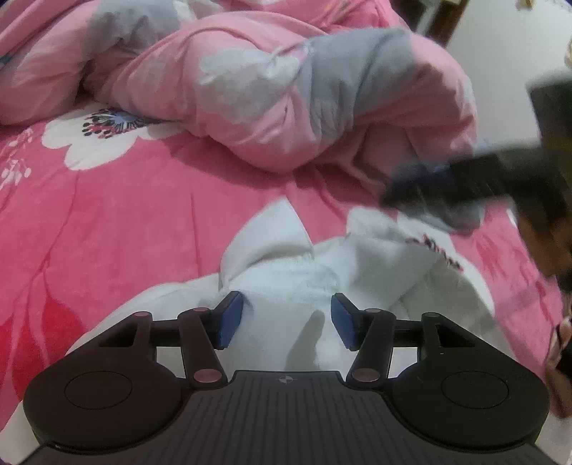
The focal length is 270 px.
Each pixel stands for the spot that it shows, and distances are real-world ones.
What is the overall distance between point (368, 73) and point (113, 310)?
267mm

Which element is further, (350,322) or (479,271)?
(479,271)

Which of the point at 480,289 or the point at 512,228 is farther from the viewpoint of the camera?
the point at 512,228

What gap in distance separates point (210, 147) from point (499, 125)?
5.054ft

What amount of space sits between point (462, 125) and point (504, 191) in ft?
0.422

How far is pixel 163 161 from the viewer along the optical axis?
0.251m

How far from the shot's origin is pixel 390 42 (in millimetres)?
174

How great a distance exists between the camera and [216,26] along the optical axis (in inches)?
8.08

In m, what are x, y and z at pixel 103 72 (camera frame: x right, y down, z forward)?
(-0.254, -0.229, 0.252)

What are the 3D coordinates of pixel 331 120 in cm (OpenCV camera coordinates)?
(4.0, -10.4, 21.7)

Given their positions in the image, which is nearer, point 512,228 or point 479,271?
point 479,271

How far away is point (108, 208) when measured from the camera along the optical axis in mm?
196

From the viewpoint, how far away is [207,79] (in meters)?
0.188

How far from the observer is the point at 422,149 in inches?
9.95

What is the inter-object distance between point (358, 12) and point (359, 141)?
50.6 cm

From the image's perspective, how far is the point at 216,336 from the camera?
9.2 centimetres

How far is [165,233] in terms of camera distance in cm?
20.0

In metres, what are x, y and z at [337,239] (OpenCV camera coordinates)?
(0.045, 0.002, 0.230)

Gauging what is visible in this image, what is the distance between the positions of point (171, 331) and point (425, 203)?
0.581 feet

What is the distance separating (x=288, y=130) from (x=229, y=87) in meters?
0.064

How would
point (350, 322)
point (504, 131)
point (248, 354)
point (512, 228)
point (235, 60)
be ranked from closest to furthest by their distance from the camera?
point (350, 322) < point (248, 354) < point (235, 60) < point (512, 228) < point (504, 131)

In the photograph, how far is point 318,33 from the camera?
0.257 metres

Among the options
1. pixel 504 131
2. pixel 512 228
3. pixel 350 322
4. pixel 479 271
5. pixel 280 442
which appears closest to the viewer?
pixel 280 442
